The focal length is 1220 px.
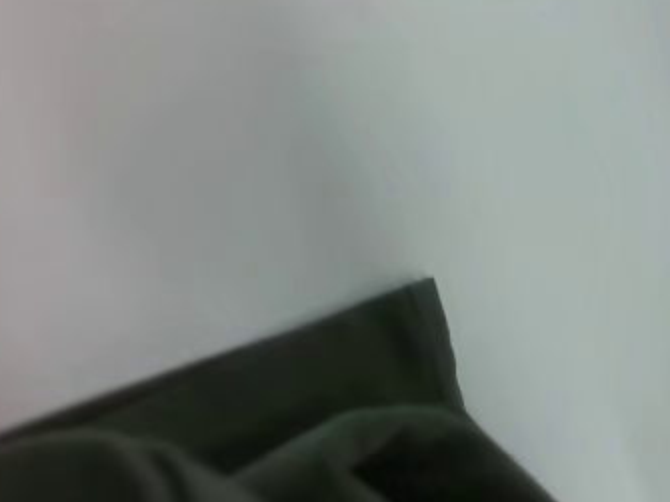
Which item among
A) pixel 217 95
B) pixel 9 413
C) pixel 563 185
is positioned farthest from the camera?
pixel 563 185

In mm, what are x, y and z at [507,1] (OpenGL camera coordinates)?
(57, 83, -403)

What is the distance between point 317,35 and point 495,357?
0.349 ft

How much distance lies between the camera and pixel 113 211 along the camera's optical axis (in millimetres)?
300

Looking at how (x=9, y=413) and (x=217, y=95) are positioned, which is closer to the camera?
(x=9, y=413)

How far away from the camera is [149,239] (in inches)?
11.94

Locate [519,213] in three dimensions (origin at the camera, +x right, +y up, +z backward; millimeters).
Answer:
(58, 12, -379)

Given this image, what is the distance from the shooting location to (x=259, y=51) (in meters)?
0.34

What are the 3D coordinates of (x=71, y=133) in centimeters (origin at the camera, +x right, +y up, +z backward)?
(-6.3, 2.8, -30.0)

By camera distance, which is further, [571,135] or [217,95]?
[571,135]

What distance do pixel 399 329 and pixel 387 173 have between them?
0.165 feet

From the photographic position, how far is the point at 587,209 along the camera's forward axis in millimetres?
399

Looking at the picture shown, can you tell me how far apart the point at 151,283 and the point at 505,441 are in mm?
114

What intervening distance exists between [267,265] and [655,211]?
16.3 cm

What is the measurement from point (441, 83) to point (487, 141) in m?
0.02

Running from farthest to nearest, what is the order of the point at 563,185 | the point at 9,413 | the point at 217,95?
the point at 563,185, the point at 217,95, the point at 9,413

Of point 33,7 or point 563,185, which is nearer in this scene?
point 33,7

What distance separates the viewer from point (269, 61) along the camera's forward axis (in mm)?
340

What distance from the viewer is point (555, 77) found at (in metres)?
0.41

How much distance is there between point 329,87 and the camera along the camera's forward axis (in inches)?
13.73

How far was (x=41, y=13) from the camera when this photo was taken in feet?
1.00

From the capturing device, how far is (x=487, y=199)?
373 millimetres

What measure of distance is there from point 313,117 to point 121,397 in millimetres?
101
